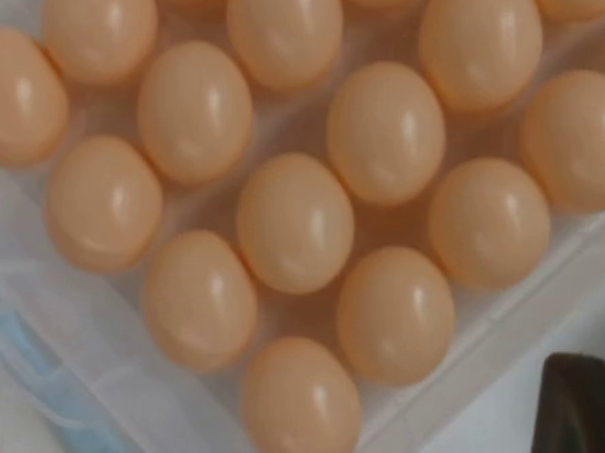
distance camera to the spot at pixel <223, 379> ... 33.9 cm
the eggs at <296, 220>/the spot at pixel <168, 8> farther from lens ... The spot at pixel <168, 8>
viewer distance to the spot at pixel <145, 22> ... 30.3 cm
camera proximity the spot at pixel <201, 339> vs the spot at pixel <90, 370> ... The spot at pixel <201, 339>
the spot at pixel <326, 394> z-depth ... 28.2 cm
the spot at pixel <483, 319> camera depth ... 31.2 cm
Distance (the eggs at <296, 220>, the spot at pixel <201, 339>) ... 5.6 cm
